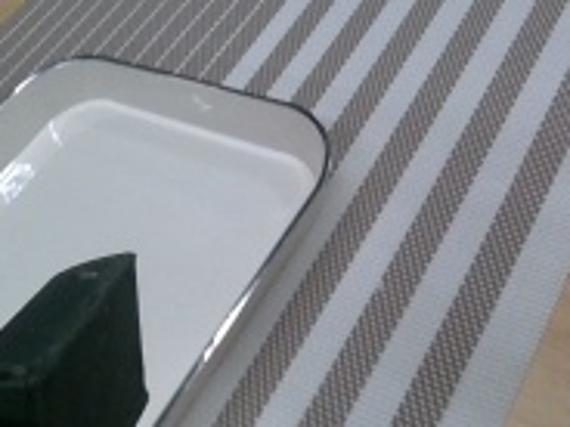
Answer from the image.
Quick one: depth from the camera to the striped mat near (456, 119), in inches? That's 9.0 in.
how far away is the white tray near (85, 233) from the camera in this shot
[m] Looks like 0.246 m.
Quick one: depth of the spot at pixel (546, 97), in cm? That's 22.4 cm.
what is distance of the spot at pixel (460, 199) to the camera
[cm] It's roughly 20.8 cm from the lens.
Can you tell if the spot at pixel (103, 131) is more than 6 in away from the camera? yes
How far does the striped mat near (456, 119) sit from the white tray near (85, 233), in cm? 13.7 cm or so.
